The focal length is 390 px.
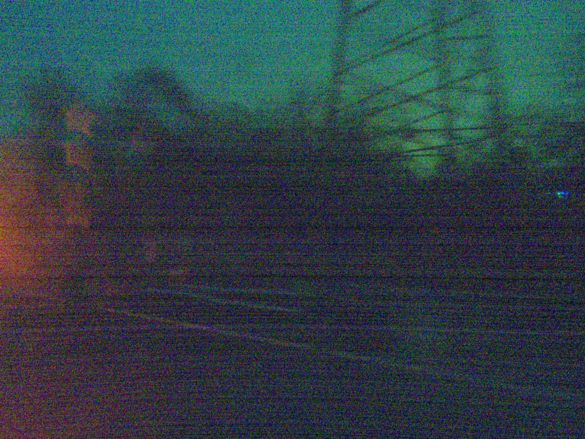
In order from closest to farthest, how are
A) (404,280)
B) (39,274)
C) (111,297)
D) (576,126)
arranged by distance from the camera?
(404,280), (39,274), (576,126), (111,297)

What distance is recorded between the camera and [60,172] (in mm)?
25889

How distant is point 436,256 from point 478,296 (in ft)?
16.7

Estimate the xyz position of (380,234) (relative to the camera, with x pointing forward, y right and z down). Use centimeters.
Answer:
(2866, 626, 107)

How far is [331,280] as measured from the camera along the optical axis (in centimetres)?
1049

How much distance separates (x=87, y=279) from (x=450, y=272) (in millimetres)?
10640

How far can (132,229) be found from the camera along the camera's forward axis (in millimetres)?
21932

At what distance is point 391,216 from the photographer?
88.2ft

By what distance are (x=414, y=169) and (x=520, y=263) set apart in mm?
19183

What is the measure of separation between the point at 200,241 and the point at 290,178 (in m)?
5.81

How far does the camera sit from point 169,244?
1796 centimetres

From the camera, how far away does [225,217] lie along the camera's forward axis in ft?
63.9

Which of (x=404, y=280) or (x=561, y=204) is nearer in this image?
(x=404, y=280)

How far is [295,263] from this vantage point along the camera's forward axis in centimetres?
1377

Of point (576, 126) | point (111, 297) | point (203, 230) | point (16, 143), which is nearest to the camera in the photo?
point (576, 126)

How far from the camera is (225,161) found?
19.4m

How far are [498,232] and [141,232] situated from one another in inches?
666

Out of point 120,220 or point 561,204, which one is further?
point 120,220

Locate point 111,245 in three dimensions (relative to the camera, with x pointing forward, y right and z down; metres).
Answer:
(20.54, -9.97, 1.42)

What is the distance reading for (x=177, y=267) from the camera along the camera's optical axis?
14308 millimetres

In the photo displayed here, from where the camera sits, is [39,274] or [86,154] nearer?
[39,274]

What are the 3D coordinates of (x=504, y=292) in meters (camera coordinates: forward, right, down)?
(8.98, 4.62, 1.57)

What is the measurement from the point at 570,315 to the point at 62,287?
28264 millimetres
